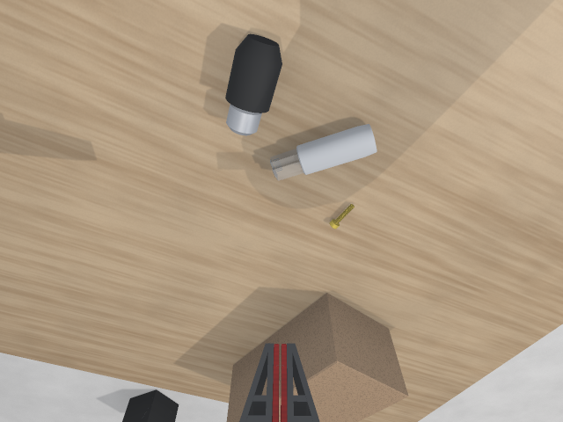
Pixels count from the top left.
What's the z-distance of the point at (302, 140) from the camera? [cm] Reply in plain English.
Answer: Looking through the camera, the point at (302, 140) is about 18.7 cm away.
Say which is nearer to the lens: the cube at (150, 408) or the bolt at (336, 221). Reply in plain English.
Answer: Between the cube at (150, 408) and the bolt at (336, 221), the one that comes first in depth is the bolt.
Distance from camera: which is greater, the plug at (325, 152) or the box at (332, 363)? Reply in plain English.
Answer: Between the plug at (325, 152) and the box at (332, 363), the more distant from the lens is the box.
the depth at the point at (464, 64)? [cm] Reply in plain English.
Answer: The point at (464, 64) lies at roughly 16.6 cm from the camera.
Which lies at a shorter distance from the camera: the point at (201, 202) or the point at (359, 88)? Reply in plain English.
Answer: Of the two, the point at (201, 202) and the point at (359, 88), the one nearest the camera is the point at (359, 88).
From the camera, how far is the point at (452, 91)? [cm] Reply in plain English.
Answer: The point at (452, 91) lies at roughly 17.3 cm from the camera.
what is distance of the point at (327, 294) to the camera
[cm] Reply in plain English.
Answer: From the lens, the point at (327, 294) is about 25.4 cm away.
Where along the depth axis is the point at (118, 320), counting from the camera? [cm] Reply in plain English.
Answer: From where the picture was taken, the point at (118, 320) is about 27.4 cm away.
